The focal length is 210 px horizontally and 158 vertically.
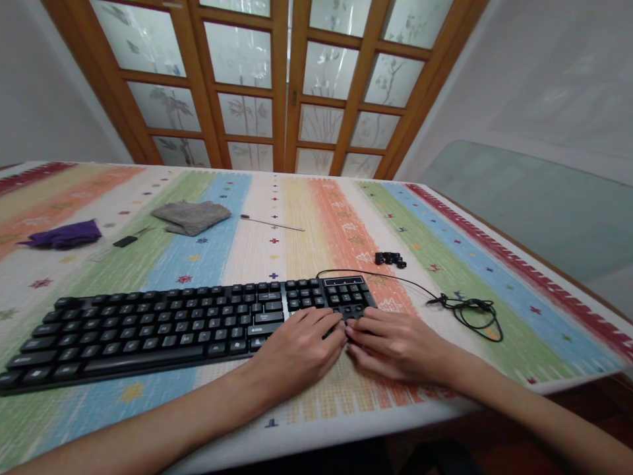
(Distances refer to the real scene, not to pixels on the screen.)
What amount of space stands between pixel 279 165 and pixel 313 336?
2.269 metres

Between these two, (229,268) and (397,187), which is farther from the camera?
(397,187)

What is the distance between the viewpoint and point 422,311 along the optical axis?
352 millimetres

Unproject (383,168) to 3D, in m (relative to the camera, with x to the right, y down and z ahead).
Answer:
(0.722, -0.985, 2.240)

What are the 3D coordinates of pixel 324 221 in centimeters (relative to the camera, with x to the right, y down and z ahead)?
(2.1, -5.5, 54.6)

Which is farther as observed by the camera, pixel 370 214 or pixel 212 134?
pixel 212 134

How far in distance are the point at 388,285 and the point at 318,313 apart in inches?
7.12

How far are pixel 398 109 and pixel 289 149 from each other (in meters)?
1.030

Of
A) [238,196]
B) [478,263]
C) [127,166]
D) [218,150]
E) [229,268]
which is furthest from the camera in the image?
[218,150]

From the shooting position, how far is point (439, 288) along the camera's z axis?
1.322ft

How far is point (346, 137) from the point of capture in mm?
1961

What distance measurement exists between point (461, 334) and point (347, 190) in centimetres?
61.2

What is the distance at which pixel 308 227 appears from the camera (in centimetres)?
51.5

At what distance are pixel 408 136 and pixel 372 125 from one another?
39.0 centimetres

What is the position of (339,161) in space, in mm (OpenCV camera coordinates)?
(242, -1042, 2148)

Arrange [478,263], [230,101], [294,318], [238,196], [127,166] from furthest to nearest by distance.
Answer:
[230,101] > [127,166] > [238,196] > [478,263] > [294,318]

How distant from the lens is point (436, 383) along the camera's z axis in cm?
21.5

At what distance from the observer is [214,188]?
0.632 meters

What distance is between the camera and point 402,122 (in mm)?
1882

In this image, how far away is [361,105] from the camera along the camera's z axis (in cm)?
175.5

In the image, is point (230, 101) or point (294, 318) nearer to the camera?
point (294, 318)

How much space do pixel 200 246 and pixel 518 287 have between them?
2.220ft

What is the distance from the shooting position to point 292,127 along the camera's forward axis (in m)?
1.789
